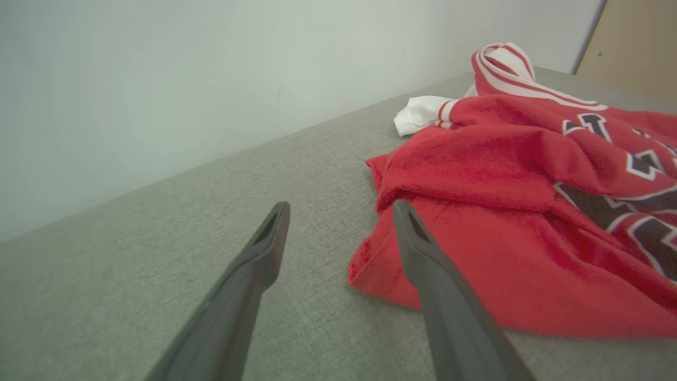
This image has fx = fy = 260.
hey which is further back, the point at (547, 255) or the garment at (502, 211)
Format: JSON -> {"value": "garment at (502, 211)"}
What's the as-the-crow-flies distance from the garment at (502, 211) to the point at (270, 317), in metres? Format: JSON -> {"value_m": 0.156}
How far back from the lens is the point at (528, 88), in metres? Format: JSON -> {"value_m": 0.226}
How far apart, point to point, are the point at (326, 296) and the point at (528, 88), in metres? Format: JSON -> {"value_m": 0.252}
How far does the point at (263, 37) lie from the point of view of this shot, in metres? Format: JSON -> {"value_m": 0.389}
Along the viewing direction, how far away is the point at (546, 35), in metres? Format: JSON -> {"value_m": 0.749}
In three-dimensional space, how far apart are the point at (360, 55) and the point at (547, 255), in metres? Format: JSON -> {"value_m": 0.476}
